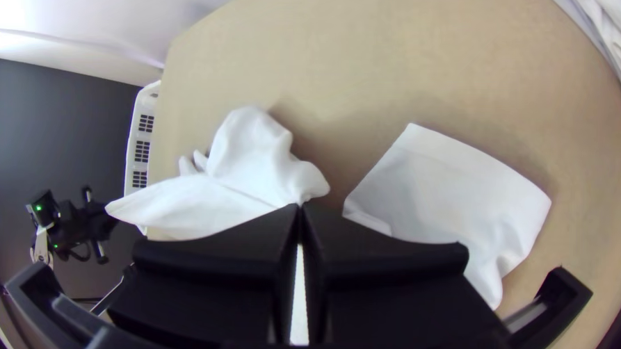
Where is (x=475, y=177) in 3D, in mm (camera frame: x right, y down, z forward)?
(144, 7, 173)

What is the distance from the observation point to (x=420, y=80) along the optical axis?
200mm

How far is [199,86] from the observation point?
44.2cm

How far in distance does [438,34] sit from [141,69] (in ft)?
4.531

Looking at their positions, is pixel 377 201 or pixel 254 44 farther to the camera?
pixel 254 44

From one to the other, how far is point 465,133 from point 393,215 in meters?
0.102

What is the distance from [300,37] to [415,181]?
0.777 ft

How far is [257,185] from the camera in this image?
236 millimetres

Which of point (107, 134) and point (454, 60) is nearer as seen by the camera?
point (454, 60)

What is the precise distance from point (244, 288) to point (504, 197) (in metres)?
0.213

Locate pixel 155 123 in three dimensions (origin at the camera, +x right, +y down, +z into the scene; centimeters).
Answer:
(-48.0, -14.6, 61.4)

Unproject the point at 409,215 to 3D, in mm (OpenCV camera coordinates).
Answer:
(93, 40, 209)

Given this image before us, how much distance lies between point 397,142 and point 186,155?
42.5 centimetres

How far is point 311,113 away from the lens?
0.275 metres

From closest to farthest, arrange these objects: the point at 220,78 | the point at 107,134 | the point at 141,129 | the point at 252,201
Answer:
the point at 252,201
the point at 220,78
the point at 141,129
the point at 107,134

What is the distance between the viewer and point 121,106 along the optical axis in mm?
1186

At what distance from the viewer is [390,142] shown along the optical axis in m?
0.221

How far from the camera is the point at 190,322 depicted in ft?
0.099

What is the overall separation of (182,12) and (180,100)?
347 millimetres

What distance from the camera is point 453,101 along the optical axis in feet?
0.599

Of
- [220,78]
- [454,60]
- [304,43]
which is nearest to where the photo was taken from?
[454,60]

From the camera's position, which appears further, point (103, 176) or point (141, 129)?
point (103, 176)

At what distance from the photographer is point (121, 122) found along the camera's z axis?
3.958ft
